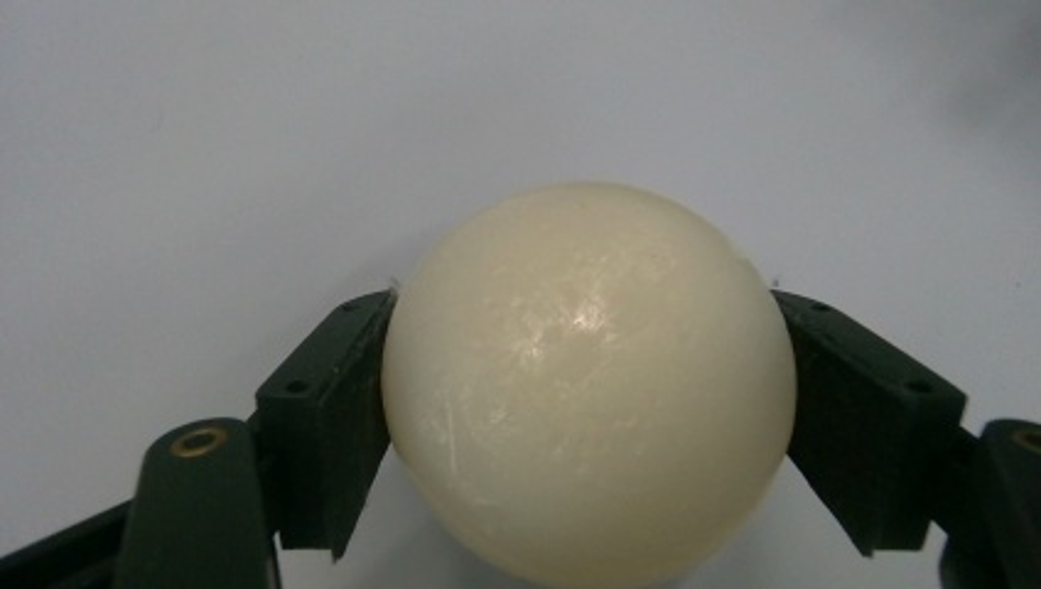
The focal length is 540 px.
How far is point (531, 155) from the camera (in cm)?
15.9
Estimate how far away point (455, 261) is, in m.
0.083
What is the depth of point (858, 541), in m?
0.074
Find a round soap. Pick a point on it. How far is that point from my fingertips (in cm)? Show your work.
Where the fingertips would meet: pixel (566, 330), depth: about 11.4 cm
Round soap: pixel (590, 366), depth: about 7.2 cm
Forward = object depth - fingertip depth = 7.2 - 11.4 = -4.2 cm
Right of the fingertips: about 0.0 cm
Down from the fingertips: about 0.2 cm
Distance = sqrt(forward^2 + right^2 + down^2) = sqrt((-4.2)^2 + 0.0^2 + 0.2^2) = 4.2 cm
